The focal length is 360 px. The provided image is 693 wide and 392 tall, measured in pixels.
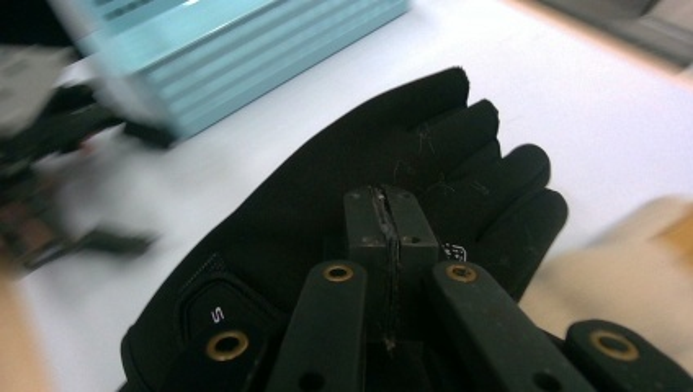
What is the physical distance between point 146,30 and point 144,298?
0.290 metres

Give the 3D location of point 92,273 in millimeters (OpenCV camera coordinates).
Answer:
(-181, 55, 251)

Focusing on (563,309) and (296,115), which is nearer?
(563,309)

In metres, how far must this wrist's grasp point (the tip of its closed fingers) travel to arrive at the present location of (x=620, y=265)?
0.203

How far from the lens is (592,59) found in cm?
31.9

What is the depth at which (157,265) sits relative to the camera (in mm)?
252

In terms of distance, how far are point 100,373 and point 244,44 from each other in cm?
24.5

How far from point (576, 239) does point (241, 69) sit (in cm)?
27.9

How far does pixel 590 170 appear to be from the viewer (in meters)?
0.265

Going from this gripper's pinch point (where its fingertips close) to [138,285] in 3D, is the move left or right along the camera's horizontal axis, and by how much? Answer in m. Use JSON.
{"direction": "left", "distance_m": 0.153}

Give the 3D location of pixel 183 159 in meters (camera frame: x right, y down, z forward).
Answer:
(-0.134, -0.032, 0.295)

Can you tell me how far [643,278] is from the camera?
0.217m

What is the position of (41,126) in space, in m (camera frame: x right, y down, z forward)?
(-0.193, -0.045, 0.224)

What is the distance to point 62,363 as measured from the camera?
0.224 m

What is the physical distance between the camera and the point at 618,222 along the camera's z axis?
243 mm

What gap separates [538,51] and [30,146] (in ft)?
1.318

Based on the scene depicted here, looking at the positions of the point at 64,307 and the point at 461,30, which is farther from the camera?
the point at 461,30

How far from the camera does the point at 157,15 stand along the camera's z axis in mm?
384

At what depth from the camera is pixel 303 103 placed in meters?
0.316

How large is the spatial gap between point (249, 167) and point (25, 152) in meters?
0.137

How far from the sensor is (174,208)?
10.75 inches

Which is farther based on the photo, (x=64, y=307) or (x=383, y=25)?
(x=383, y=25)

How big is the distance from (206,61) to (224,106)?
1.86 inches

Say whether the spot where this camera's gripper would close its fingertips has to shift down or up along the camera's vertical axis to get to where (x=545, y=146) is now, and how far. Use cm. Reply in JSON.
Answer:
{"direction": "up", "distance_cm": 4.8}

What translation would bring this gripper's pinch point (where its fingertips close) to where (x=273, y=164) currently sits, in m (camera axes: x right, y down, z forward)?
(-0.067, -0.035, 0.176)
